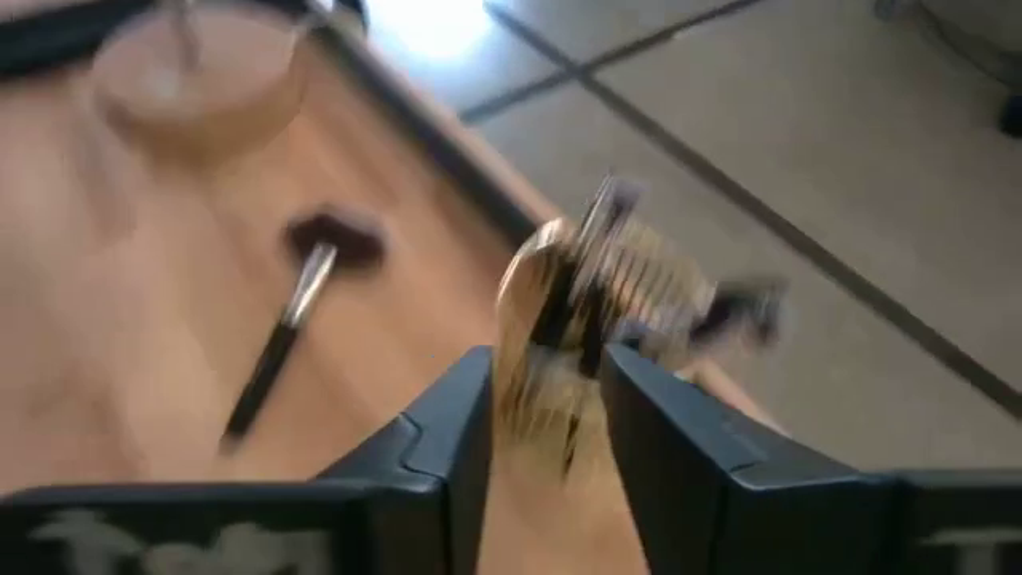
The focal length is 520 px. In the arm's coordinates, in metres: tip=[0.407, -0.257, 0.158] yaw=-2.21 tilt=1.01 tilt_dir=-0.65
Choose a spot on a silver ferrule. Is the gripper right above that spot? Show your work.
Silver ferrule: at (316, 265)
Going straight down, the gripper lands at: (527, 537)
Offset right in the image ≈ -0.123 m
Offset up in the image ≈ 0.142 m
Image right, in the arm's axes = (cos(yaw), sin(yaw)) = (cos(-2.21), sin(-2.21)) = (-0.597, -0.803)
Image up, in the arm's axes = (-sin(yaw), cos(yaw)) = (0.803, -0.597)
Move = offset right × image right + offset up × image up = -0.123 × (-0.597, -0.803) + 0.142 × (0.803, -0.597) = (0.187, 0.014) m
Goal = tip + move = (0.407, -0.257) + (0.187, 0.014) = (0.594, -0.243) m
Length of the move = √(0.187² + 0.014²) = 0.188 m
Lined up (within 0.02 m)? 0.188 ≥ 0.02, so no
